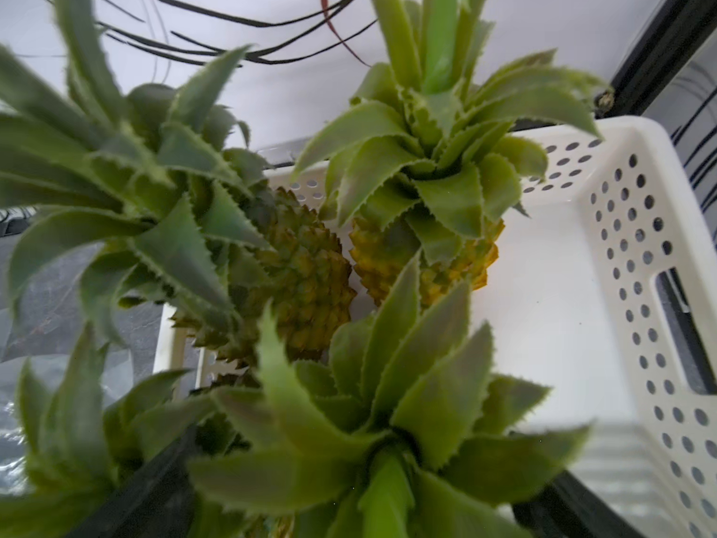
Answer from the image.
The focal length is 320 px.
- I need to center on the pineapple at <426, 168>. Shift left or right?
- Right, as far as I can tell.
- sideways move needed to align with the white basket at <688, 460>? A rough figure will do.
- 20 cm right, roughly.
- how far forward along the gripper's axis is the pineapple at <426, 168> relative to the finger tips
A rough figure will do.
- Roughly 6 cm ahead of the tips.
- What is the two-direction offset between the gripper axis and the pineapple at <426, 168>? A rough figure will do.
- Move 3 cm right and 7 cm up.
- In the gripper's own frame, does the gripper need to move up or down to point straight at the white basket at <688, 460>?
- The gripper should go down.
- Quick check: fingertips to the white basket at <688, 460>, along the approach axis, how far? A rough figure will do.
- 6 cm from the fingertips.
